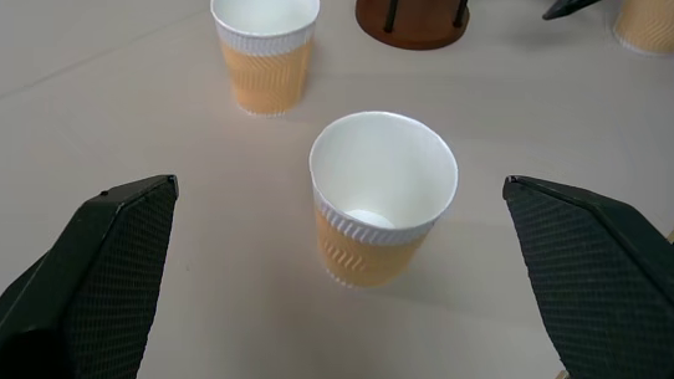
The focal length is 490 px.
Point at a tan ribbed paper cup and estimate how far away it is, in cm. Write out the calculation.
Position in the image: (384, 173)
Edges: (377, 112), (395, 275)
Apparent size = sqrt((395 - 377)^2 + (275 - 112)^2) = 164 px
True size: about 8.6 cm
Distance from the camera = focal length * true size / apparent size = 490 * 8.6 / 164 = 25.7 cm
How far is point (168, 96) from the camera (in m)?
0.393
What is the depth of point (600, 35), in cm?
43.8
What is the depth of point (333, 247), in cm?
24.9
